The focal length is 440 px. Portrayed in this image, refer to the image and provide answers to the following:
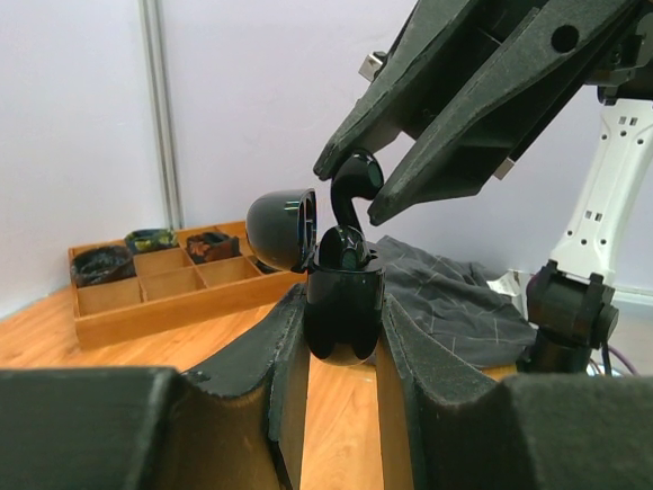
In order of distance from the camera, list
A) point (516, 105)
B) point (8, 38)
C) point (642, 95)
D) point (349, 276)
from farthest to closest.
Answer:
point (8, 38)
point (642, 95)
point (516, 105)
point (349, 276)

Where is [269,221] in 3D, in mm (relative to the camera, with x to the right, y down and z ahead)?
(-14, -6, 108)

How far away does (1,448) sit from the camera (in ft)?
0.104

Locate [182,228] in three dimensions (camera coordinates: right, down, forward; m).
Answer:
(-0.332, -0.039, 1.033)

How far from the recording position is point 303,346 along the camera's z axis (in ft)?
0.379

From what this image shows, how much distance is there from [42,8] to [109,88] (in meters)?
0.161

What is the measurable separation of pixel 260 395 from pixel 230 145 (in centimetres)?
90.2

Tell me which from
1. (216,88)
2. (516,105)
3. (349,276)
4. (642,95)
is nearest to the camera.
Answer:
(349,276)

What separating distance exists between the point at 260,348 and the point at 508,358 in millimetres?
535

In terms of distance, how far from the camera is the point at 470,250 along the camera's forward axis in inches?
33.00

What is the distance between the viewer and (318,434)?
0.459 meters

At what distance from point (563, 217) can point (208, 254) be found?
61.7 cm

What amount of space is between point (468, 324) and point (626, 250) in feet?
1.232

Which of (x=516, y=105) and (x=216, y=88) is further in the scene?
(x=216, y=88)

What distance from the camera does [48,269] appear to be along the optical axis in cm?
74.9

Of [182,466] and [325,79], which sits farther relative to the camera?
[325,79]

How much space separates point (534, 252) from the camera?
0.799 meters

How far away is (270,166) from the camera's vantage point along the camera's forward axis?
2.963 ft

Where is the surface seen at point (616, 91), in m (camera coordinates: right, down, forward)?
(0.306, -0.162, 0.447)

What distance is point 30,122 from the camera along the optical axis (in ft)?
2.235

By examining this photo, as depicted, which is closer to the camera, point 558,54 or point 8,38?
point 558,54

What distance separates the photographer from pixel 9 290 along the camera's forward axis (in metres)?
0.690

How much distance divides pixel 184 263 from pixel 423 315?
415 millimetres
